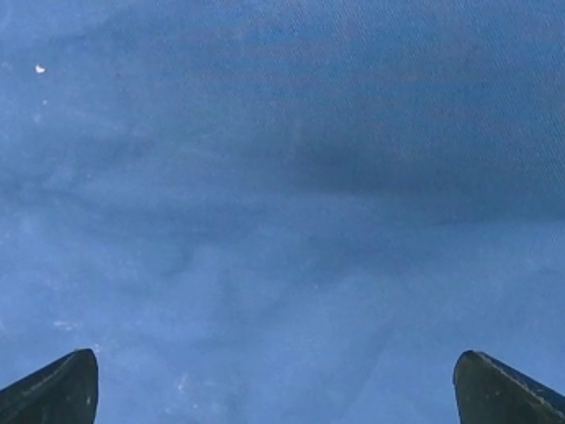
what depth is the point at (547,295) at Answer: Close to 19.8 centimetres.
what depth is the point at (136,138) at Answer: Close to 19.4 centimetres.
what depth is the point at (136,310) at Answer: Close to 24.1 centimetres.
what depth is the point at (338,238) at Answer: Close to 20.2 centimetres.
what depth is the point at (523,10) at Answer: Close to 15.9 centimetres.
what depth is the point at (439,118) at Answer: Close to 17.4 centimetres.
